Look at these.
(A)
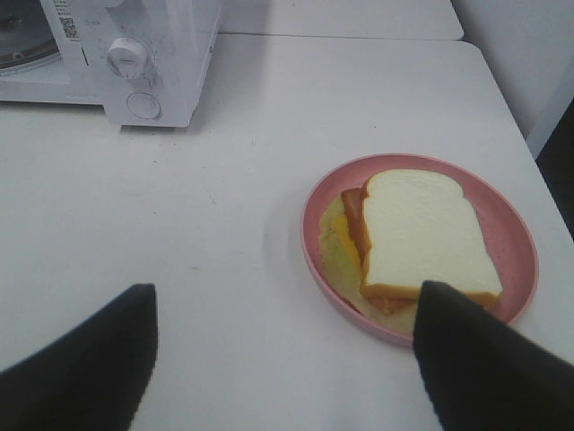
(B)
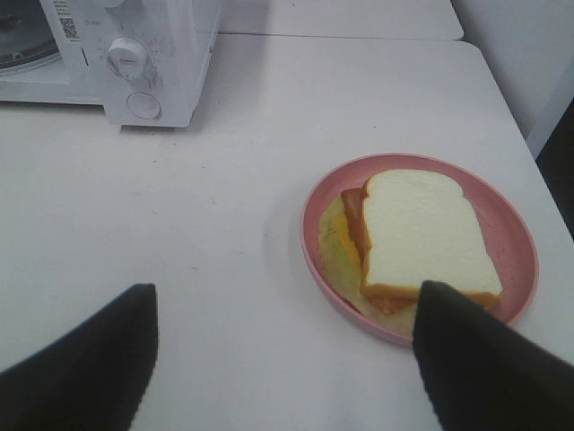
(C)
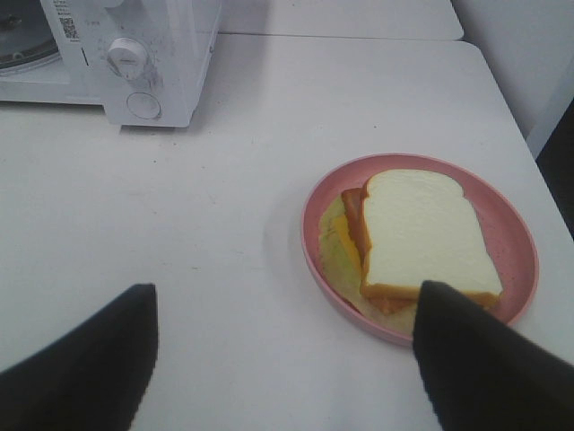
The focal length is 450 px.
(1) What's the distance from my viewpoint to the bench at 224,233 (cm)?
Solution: 44.3
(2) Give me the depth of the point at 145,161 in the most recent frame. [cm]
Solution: 51.3
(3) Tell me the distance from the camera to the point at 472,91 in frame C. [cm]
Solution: 62.3
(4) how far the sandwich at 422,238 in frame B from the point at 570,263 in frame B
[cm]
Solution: 16.3
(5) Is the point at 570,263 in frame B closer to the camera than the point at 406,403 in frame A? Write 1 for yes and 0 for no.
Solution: 0
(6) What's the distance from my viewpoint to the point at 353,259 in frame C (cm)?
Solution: 39.1
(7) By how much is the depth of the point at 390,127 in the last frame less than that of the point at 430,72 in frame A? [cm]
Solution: 8.8
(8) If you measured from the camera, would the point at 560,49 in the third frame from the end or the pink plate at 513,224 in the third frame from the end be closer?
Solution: pink plate at 513,224 in the third frame from the end
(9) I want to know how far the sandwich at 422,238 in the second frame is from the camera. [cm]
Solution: 38.1
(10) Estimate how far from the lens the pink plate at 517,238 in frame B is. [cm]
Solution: 41.5
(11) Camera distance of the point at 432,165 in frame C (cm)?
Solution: 46.4
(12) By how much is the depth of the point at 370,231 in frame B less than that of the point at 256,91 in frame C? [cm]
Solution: 22.9
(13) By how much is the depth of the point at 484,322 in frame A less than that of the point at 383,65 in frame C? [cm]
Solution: 57.0
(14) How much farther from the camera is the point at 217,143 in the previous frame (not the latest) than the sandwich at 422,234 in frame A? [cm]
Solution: 15.3
